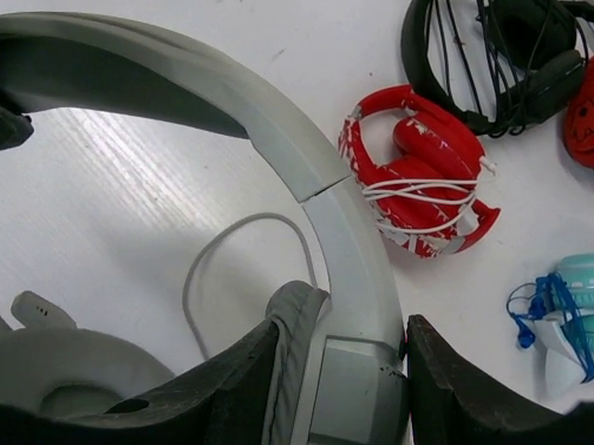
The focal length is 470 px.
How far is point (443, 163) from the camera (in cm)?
37.6
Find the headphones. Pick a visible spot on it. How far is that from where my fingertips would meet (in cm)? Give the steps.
Where the fingertips would meet: at (347, 323), depth ≈ 14.9 cm
Headphones: at (422, 196), depth ≈ 35.8 cm
Forward = object depth - fingertip depth = 35.8 - 14.9 = 20.9 cm
Right of the fingertips ≈ 4.9 cm
Down from the fingertips ≈ -7.1 cm
Straight-line distance = sqrt(forward^2 + right^2 + down^2) = sqrt(20.9^2 + 4.9^2 + (-7.1)^2) = 22.6 cm
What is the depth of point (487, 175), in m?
0.480
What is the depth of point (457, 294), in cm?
46.3
